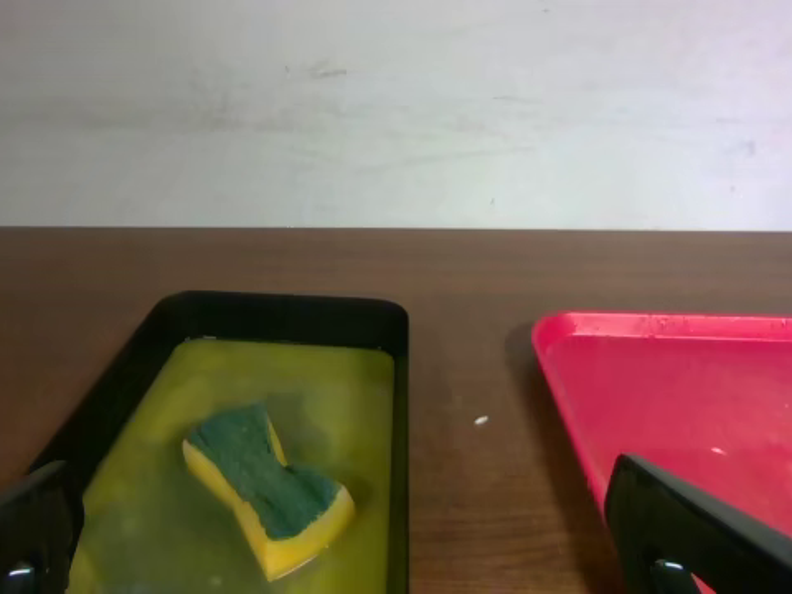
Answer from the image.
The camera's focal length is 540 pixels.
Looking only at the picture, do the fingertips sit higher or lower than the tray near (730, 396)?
lower
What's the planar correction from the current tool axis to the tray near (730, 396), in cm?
right by 26.5, then down by 15.1
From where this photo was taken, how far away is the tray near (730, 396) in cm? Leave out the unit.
36.7
